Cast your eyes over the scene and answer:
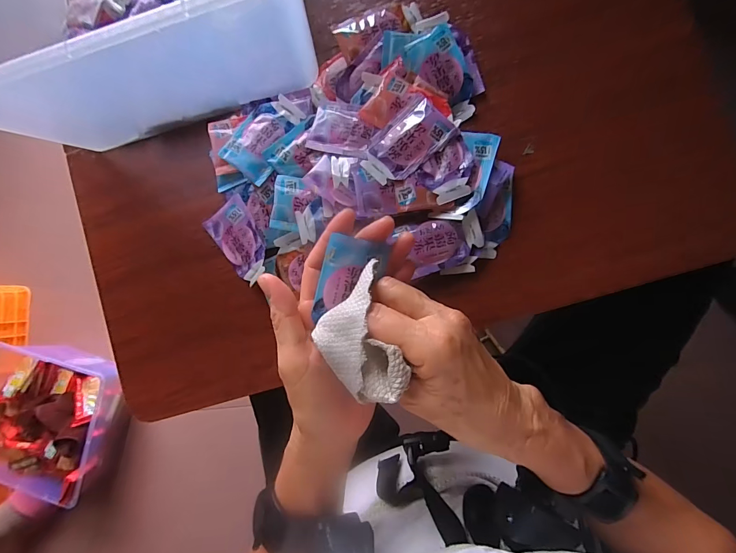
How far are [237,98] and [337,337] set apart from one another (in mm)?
252

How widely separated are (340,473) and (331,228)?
18.1 cm

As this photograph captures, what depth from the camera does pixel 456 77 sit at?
0.311 m

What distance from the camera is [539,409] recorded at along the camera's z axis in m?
0.238

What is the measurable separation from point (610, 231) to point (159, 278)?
411 millimetres

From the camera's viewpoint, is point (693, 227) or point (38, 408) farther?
point (38, 408)

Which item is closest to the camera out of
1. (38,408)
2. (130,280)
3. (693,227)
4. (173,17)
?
(173,17)

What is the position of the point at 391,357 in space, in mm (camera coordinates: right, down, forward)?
(13, 46, 208)

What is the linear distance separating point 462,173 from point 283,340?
195 millimetres

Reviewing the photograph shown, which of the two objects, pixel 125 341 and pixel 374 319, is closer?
pixel 374 319

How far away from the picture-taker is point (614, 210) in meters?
0.298

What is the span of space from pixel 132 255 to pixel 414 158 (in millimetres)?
289

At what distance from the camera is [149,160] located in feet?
1.166

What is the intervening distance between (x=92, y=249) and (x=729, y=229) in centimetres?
56.2

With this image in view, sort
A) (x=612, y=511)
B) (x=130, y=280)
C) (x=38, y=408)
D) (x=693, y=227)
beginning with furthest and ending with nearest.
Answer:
(x=38, y=408)
(x=130, y=280)
(x=693, y=227)
(x=612, y=511)

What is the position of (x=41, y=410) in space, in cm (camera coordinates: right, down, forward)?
(-71.2, 29.2, 79.1)

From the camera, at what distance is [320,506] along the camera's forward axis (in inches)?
10.49

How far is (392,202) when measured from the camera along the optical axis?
11.98 inches

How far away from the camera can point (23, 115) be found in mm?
284

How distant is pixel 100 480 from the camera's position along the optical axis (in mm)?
902

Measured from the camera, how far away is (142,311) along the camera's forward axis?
14.32 inches

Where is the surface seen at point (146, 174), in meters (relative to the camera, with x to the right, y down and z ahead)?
(-0.215, -0.098, 0.352)

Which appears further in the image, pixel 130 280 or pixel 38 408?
pixel 38 408
